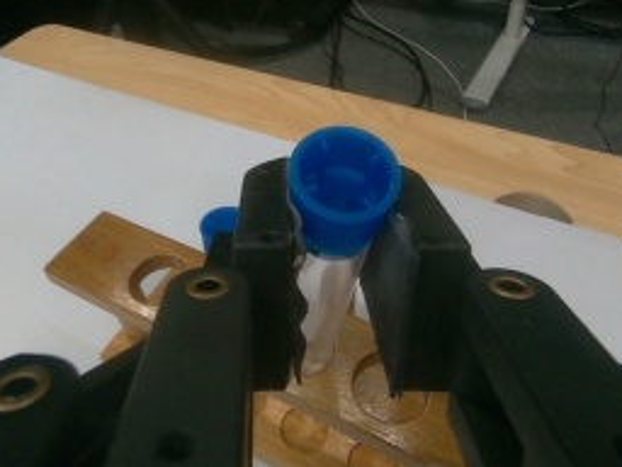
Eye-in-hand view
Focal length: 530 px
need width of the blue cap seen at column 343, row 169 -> My estimate is 0.7 in.
